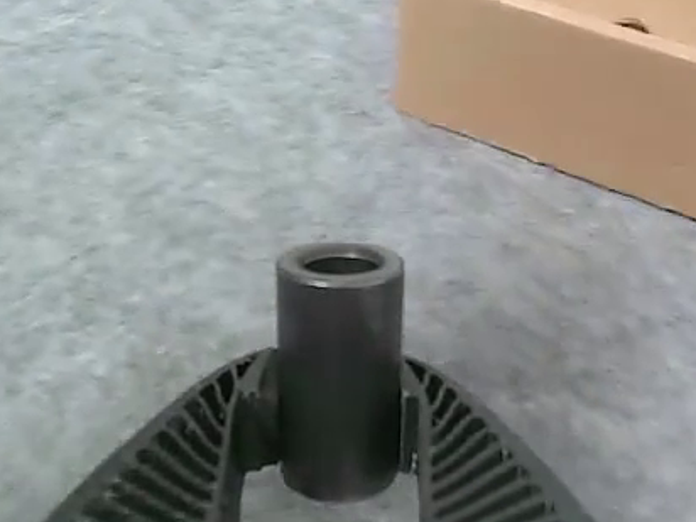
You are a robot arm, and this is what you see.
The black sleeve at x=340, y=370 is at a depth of 11.9 centimetres.
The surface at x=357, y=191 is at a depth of 29.9 centimetres.
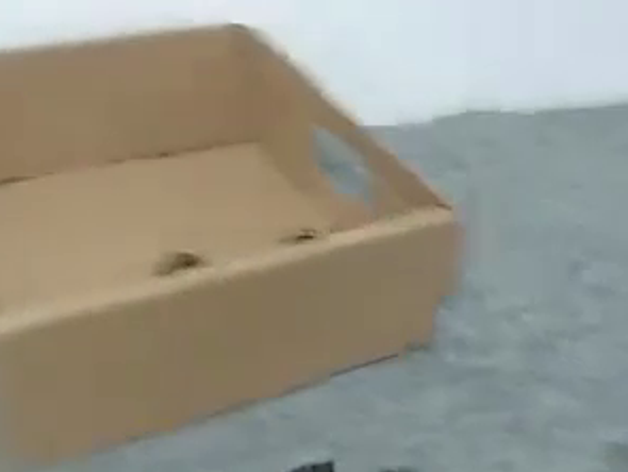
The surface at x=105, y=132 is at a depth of 49.1 centimetres.
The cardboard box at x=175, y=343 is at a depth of 33.5 centimetres.
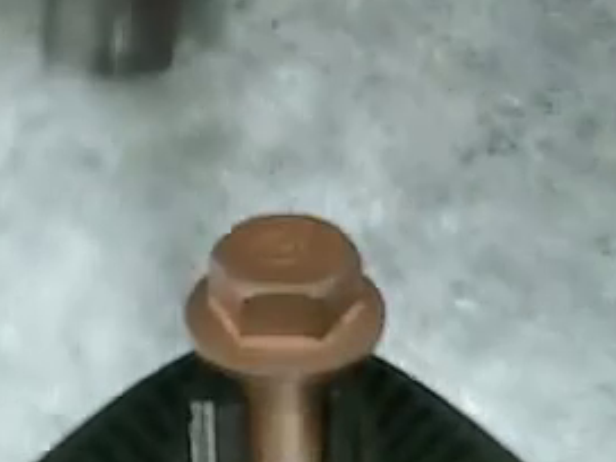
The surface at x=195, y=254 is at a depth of 16.9 centimetres.
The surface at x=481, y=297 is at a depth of 17.7 centimetres.
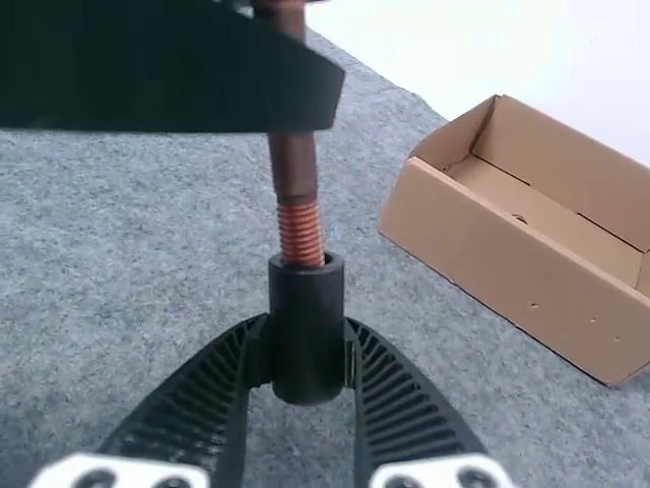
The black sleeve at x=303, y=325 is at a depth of 11.7 centimetres.
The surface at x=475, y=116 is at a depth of 40.8 centimetres.
